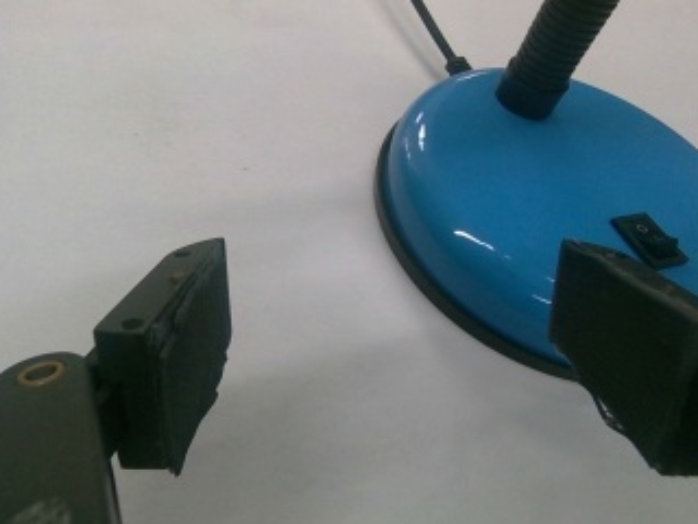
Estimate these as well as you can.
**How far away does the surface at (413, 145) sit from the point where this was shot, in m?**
About 0.162 m

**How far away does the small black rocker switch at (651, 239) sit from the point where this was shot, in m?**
About 0.147 m

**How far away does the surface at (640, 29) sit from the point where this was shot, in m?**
About 0.324 m

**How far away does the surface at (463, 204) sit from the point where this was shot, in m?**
About 0.148 m

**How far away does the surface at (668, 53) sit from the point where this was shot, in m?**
About 0.308 m

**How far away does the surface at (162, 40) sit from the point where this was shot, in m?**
About 0.214 m

